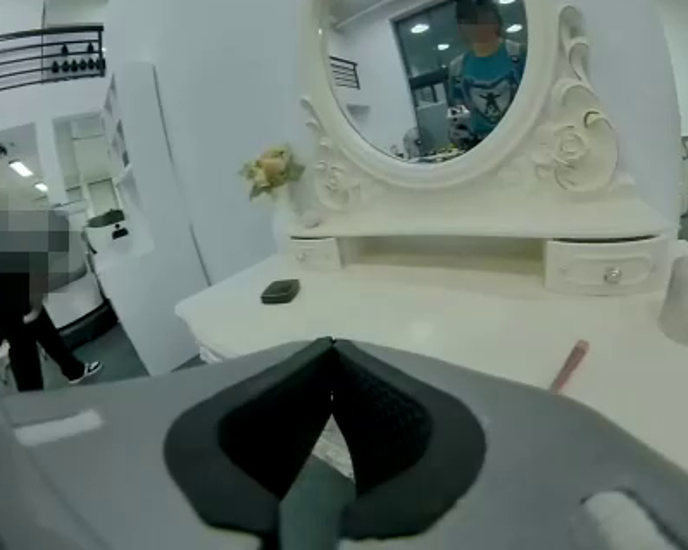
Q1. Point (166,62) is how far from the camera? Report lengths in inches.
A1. That's 36.5 in.

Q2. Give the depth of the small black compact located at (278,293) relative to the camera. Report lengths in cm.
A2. About 49.6 cm from the camera.

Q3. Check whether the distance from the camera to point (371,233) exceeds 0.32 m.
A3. yes

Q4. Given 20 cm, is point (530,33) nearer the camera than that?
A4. no

